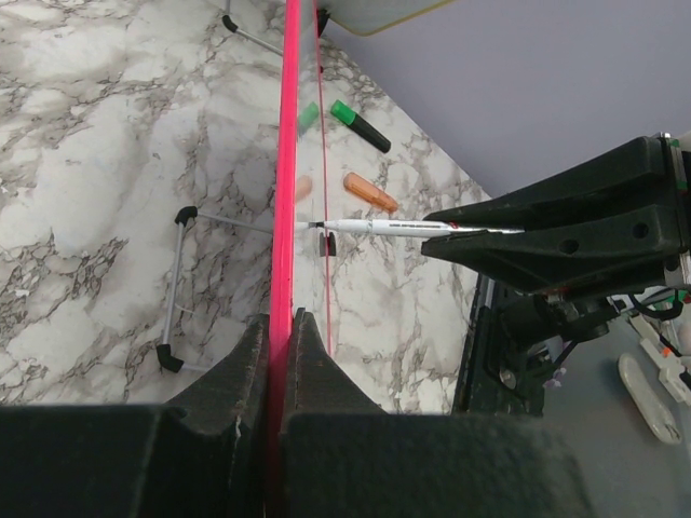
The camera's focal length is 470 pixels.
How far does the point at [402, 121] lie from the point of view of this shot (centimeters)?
78.7 centimeters
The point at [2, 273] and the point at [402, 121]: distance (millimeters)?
632 millimeters
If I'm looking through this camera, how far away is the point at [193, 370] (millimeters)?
358 millimeters
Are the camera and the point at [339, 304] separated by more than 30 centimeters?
yep
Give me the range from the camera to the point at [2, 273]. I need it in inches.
12.0 inches
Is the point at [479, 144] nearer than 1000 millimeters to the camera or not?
yep
